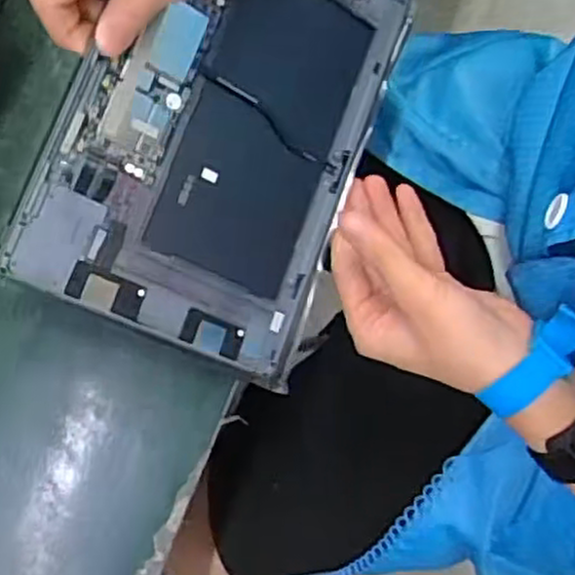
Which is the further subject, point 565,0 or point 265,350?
point 565,0

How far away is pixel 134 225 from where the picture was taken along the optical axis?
379 millimetres

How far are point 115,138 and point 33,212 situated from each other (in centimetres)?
5.6

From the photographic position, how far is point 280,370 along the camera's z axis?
0.429 m

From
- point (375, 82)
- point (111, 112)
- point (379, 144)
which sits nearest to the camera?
point (111, 112)

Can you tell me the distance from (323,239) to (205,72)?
4.60 inches

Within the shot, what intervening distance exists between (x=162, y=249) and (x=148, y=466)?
0.445 ft

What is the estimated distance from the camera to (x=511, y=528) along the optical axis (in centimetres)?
60.5

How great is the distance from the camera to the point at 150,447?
0.445 m

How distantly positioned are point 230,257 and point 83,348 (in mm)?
110

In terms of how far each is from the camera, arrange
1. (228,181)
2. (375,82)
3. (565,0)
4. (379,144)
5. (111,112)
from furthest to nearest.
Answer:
(565,0) → (379,144) → (375,82) → (228,181) → (111,112)

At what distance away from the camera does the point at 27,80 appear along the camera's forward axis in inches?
17.89

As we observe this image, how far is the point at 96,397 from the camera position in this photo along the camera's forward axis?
44.4 centimetres

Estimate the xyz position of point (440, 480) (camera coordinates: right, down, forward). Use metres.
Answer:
(0.110, 0.140, 0.575)

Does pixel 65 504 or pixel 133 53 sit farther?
pixel 65 504

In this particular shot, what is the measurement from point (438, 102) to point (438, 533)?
0.331m

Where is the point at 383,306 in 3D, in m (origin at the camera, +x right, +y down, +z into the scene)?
(0.054, 0.010, 0.439)

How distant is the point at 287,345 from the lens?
1.419 ft

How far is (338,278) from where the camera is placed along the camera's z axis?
45.5 cm

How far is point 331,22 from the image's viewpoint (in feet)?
1.429

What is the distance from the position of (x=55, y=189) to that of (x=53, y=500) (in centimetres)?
18.4

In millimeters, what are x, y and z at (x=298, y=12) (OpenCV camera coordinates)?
(7, -157, 424)

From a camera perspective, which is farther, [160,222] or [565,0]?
[565,0]
